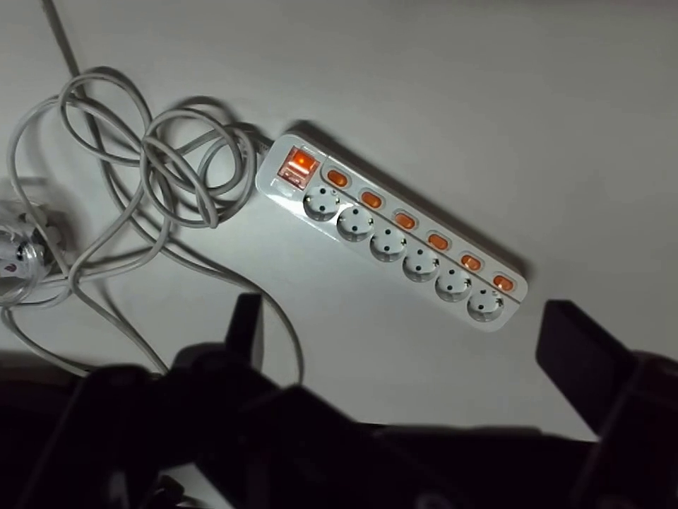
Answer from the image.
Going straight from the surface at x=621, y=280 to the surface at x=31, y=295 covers 70 centimeters.
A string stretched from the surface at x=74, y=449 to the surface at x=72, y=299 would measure 63 centimeters.
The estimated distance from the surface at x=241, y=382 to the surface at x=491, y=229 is 52 centimeters.
